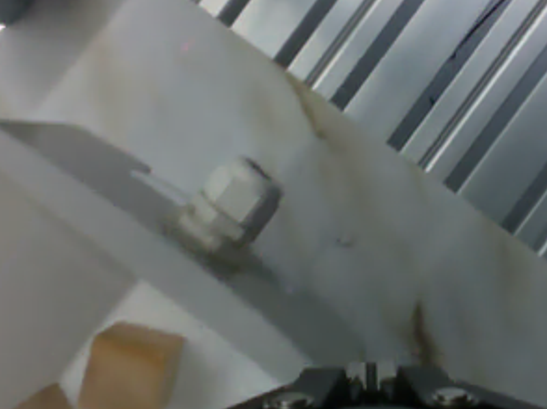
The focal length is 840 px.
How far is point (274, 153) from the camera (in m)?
0.47
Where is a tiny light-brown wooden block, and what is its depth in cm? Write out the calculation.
Position in the image: (134, 350)
Edge pixels: (87, 362), (172, 383)
Size in the image = √((172 − 87)² + (383 − 362)²) = 88 px
True size ≈ 3.4 cm
Distance from the camera = focal length × true size ÷ size in the image = 840 × 3.4 ÷ 88 = 32.5 cm
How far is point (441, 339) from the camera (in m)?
0.47
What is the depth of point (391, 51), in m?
0.47
